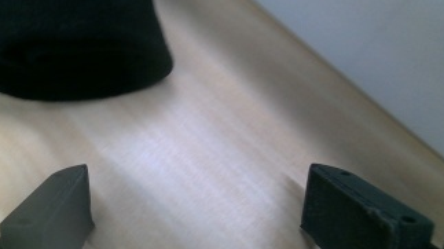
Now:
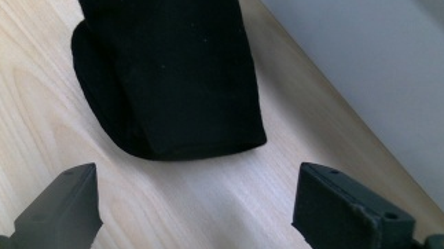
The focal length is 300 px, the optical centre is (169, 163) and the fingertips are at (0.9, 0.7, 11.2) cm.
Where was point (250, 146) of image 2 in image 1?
[156, 72]
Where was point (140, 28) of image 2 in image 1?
out of view
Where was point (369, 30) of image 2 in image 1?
out of view
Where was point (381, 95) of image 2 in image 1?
out of view
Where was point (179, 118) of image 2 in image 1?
[26, 10]
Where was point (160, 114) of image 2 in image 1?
out of view
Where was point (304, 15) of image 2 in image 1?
out of view
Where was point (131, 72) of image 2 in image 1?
out of view
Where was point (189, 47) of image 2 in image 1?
out of view
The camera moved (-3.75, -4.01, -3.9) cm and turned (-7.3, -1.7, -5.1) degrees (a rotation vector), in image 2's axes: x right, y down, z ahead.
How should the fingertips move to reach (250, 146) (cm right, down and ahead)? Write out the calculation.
Match in image 1: (156, 72)
Lens distortion: small
Corrected for the turn = (156, 72) rotated by (7.3, 1.7, 5.1) degrees = (175, 28)
Parallax in y = 28 - 146 = -118 px
Pixels from centre = 28 - 163 = -135 px
Depth = (focal length * move down - pixels from centre * move ahead) / parallax = (300 * (-4.01) - (-135) * (-3.9)) / (-118) = (-1203 - 526.5) / (-118) = -1729.5 / (-118) = 14.7 cm
Right of the camera = (x - centre x) * depth / focal length = (250 - 169) * 14.7 / 300 = 4.0 cm
Down from the camera = (y - centre y) * depth / focal length = (146 - 163) * 14.7 / 300 = -0.8 cm
From the fingertips = (right, down, depth) - fingertips = (4.0, -0.8, 14.7) - (0.9, 0.7, 11.2) = (3.1, -1.5, 3.5) cm
Between the fingers? no
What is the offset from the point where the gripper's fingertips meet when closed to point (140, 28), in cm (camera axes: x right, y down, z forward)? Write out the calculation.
Match in image 1: out of view, so can't triangulate
Estimated depth ≈ 12.9 cm
Right of the camera = (x - centre x) * depth / focal length = (140 - 169) * 12.9 / 300 = -1.2 cm
Down from the camera = (y - centre y) * depth / focal length = (28 - 163) * 12.9 / 300 = -5.8 cm
From the fingertips = (right, down, depth) - fingertips = (-1.2, -5.8, 12.9) - (0.9, 0.7, 11.2) = (-2.1, -6.5, 1.7) cm
Between the fingers? no
